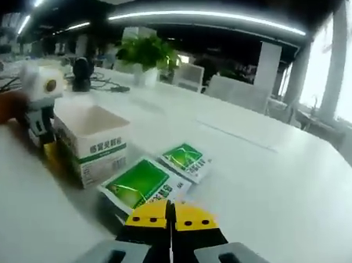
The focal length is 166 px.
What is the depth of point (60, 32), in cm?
376.0
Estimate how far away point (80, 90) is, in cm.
57.0
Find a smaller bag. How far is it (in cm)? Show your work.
Pixel: (184, 160)
Edges: (168, 150), (206, 172)
Apparent size = √((206 − 168)² + (172 − 150)²) = 44 px
Real size ≈ 6.7 cm
Depth = focal length × real size / apparent size = 166 × 6.7 / 44 = 25.3 cm
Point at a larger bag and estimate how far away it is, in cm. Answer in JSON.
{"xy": [140, 183], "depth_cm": 16.0}
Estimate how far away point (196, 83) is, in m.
2.826
